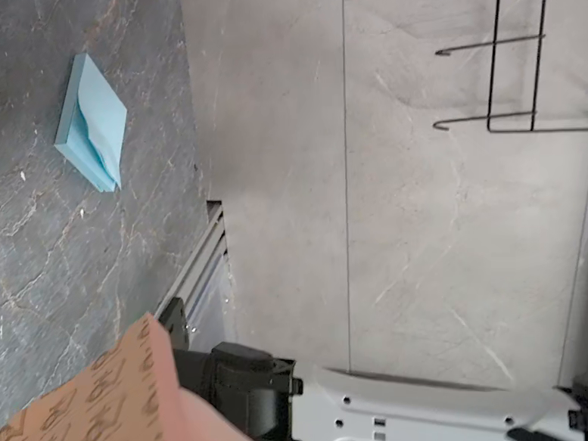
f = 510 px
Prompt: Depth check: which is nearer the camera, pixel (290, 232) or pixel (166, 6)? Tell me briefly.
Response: Closer: pixel (166, 6)

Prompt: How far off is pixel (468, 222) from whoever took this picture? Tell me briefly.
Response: About 28.8 inches.

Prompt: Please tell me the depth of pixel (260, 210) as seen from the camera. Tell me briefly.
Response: Roughly 30.2 inches.

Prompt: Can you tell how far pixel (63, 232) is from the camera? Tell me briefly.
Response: Estimated at 13.7 inches.

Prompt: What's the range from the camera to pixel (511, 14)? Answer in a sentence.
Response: It's roughly 25.0 inches from the lens.

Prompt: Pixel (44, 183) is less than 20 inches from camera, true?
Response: yes

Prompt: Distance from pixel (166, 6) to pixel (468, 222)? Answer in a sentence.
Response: It's about 17.5 inches.

